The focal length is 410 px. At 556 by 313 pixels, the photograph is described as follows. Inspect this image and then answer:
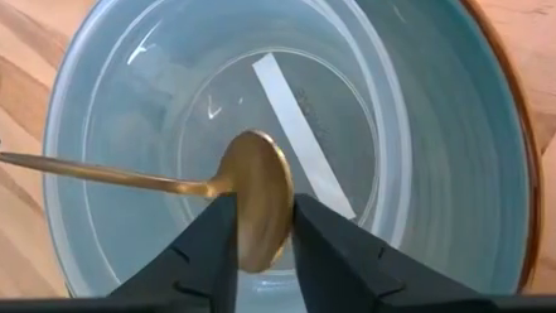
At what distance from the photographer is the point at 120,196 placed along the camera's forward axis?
0.209m

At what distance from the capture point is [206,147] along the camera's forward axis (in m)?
0.225

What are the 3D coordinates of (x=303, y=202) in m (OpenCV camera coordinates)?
(0.006, 0.011, 0.101)

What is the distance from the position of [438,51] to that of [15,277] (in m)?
0.346

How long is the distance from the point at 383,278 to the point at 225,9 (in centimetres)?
14.8

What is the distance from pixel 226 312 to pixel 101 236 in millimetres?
143

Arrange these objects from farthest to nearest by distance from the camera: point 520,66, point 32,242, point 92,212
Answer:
point 32,242 > point 92,212 > point 520,66

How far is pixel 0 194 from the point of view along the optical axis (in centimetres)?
32.9

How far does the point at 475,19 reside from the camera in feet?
0.503

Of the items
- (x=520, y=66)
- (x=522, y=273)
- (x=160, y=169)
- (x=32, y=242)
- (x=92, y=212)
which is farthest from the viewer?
(x=32, y=242)

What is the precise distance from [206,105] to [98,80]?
6.0 cm

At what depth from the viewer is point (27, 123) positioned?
31.3 centimetres

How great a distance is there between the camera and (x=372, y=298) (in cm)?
6.5

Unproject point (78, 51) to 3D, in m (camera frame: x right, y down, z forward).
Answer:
(-0.091, -0.048, 0.177)

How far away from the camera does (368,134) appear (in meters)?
0.186

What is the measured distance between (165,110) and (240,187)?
13.2cm

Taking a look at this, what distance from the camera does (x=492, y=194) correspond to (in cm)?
15.8

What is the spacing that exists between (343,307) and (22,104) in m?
0.337

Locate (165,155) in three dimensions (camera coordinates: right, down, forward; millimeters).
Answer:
(-67, 0, 237)

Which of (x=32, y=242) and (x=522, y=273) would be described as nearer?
(x=522, y=273)

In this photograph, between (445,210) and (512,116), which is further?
(445,210)

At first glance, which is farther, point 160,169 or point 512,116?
point 160,169

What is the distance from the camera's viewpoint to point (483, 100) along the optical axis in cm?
15.9
